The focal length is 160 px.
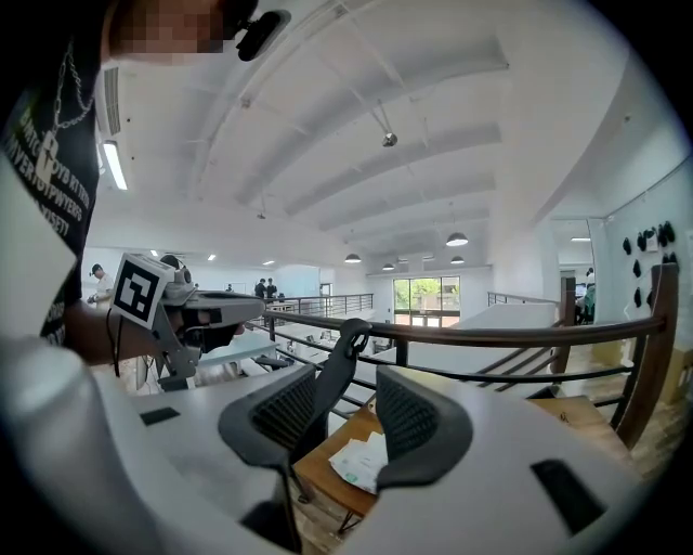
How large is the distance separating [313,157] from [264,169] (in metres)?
1.000

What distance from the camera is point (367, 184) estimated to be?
136.49 inches

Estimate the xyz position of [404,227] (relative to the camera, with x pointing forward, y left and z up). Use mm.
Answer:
(5194, -1932, 1838)

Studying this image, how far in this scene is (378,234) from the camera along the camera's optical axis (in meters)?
5.571

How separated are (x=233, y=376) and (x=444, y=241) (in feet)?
21.917

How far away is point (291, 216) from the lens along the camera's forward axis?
4.622 m

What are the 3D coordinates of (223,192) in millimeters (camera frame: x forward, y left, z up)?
(2953, 2836, 2049)

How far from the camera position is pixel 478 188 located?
292.2 cm

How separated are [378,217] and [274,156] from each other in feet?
10.869

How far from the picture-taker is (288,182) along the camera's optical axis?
324.0 cm

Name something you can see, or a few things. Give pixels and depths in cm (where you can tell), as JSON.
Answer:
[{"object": "pack", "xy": [363, 461]}, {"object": "black office chair", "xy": [344, 347], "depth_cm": 65.7}, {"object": "wooden table", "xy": [316, 475]}]

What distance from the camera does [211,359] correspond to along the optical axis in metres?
0.889

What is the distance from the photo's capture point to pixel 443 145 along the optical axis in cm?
212.8

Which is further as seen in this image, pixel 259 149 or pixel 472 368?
pixel 259 149

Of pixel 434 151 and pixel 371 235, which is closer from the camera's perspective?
pixel 434 151

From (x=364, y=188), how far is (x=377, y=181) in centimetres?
37.8

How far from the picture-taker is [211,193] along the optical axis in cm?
279.3

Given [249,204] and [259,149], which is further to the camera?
[249,204]
